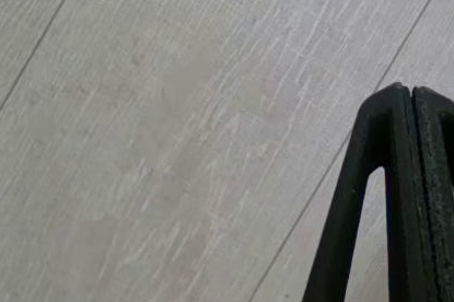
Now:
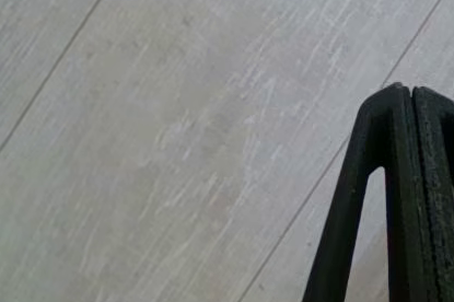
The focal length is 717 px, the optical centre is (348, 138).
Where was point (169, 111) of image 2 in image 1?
[123, 158]
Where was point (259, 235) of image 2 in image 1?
[231, 288]
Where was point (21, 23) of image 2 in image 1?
out of view
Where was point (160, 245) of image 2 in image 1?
out of view
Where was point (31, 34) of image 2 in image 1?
out of view
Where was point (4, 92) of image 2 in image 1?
out of view
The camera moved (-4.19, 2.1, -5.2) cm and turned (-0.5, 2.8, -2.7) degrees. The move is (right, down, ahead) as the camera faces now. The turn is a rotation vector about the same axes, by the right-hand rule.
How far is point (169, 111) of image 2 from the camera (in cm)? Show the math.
Same point in image 1: (123, 158)
Lens distortion: small
Corrected for the turn = (123, 158) rotated by (0.5, -2.8, 2.7) degrees = (83, 140)
Parallax in x = 83 - 169 = -86 px
Pixels from centre = 83 - 348 = -265 px
Depth = (focal length * move right - pixels from centre * move ahead) / parallax = (717 * (-4.19) - (-265) * (-5.2)) / (-86) = (-3004.23 - 1378) / (-86) = -4382.23 / (-86) = 51.0 cm
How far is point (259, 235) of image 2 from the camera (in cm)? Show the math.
Same point in image 1: (231, 288)
Lens distortion: small
Corrected for the turn = (231, 288) rotated by (0.5, -2.8, 2.7) degrees = (188, 276)
Parallax in x = 188 - 259 = -71 px
Pixels from centre = 188 - 348 = -160 px
Depth = (focal length * move right - pixels from centre * move ahead) / parallax = (717 * (-4.19) - (-160) * (-5.2)) / (-71) = (-3004.23 - 832) / (-71) = -3836.23 / (-71) = 54.0 cm
